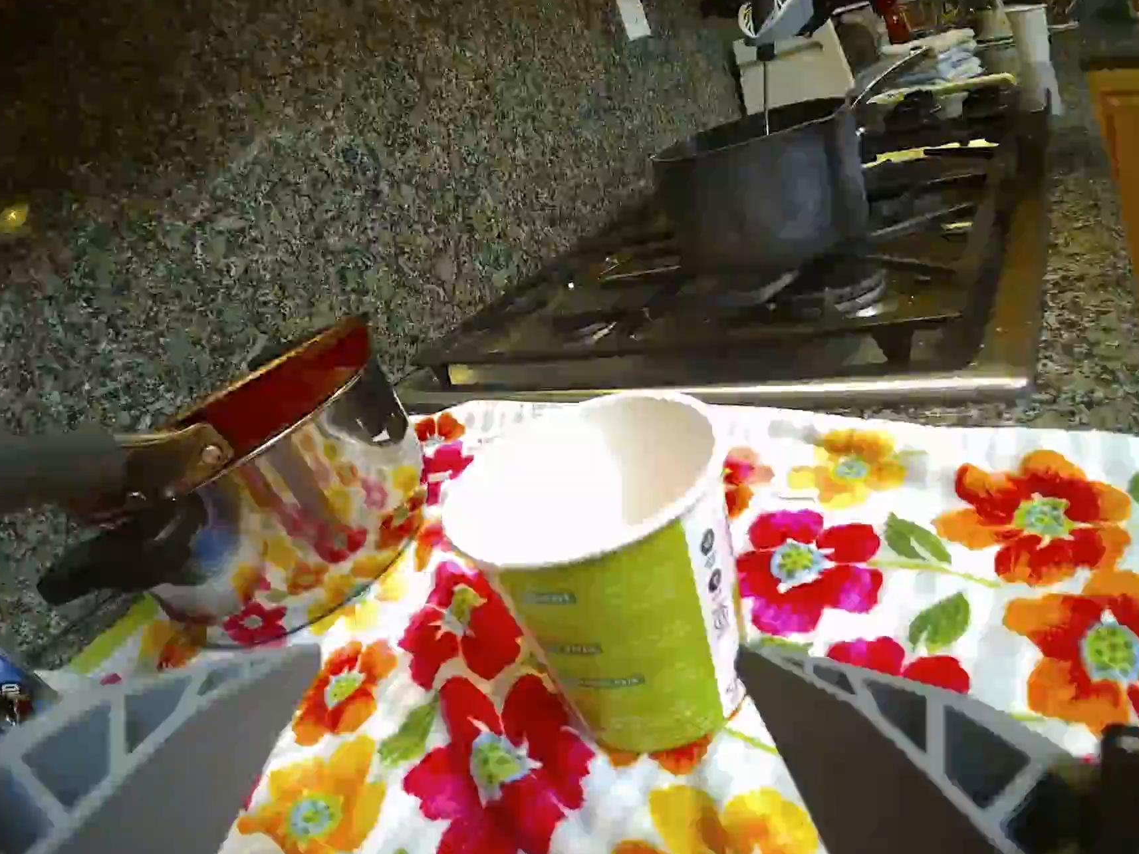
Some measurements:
Judging from the image, the cup at (594, 510) is about 11.4 cm long.
The steel pot at (765, 189) appears at a camera distance of 40.1 cm.
Of the stove and the cup at (594, 510), the camera is closer to the cup.
The cup at (594, 510) is roughly 6.6 cm across.
